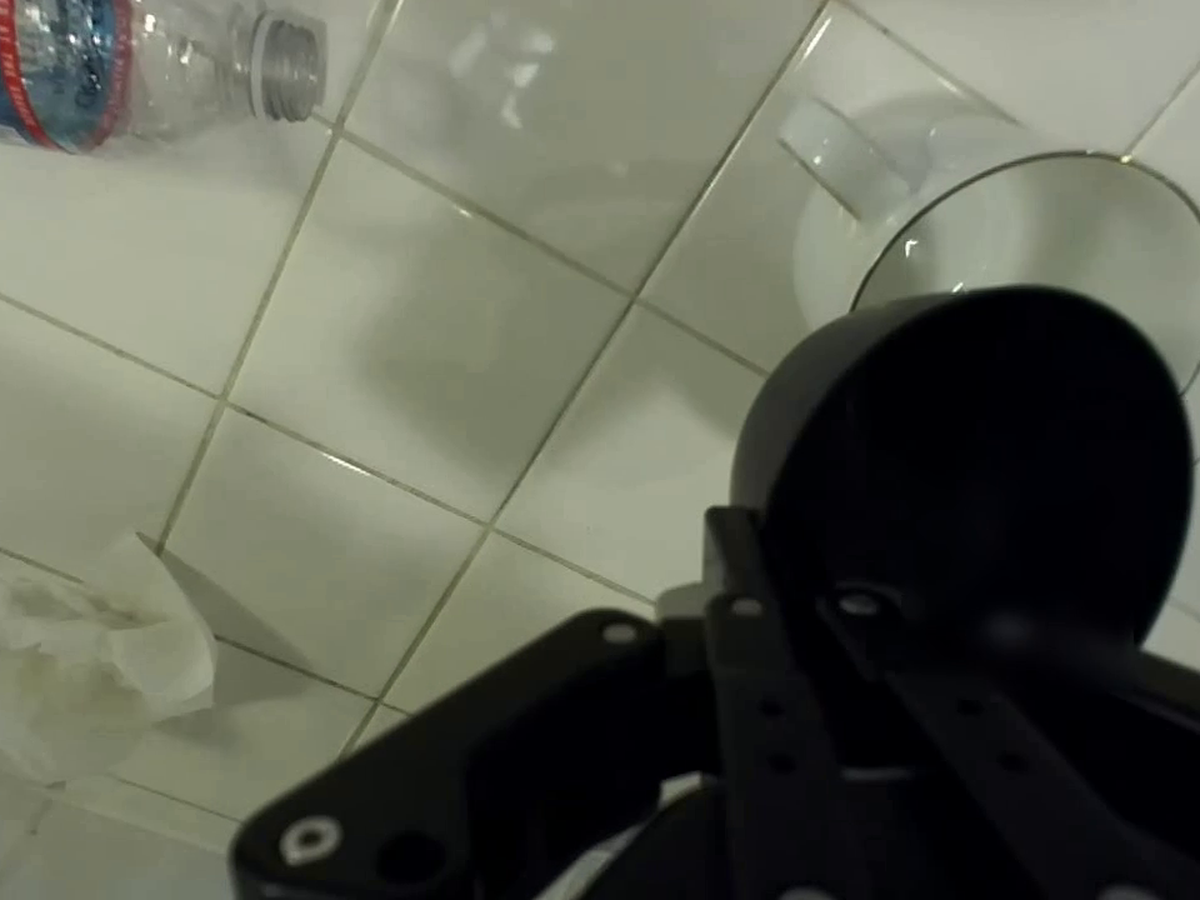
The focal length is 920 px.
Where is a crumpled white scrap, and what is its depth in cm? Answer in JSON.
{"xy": [80, 675], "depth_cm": 37.8}
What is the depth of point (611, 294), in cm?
32.2
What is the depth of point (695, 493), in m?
0.362
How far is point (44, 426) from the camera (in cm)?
34.5
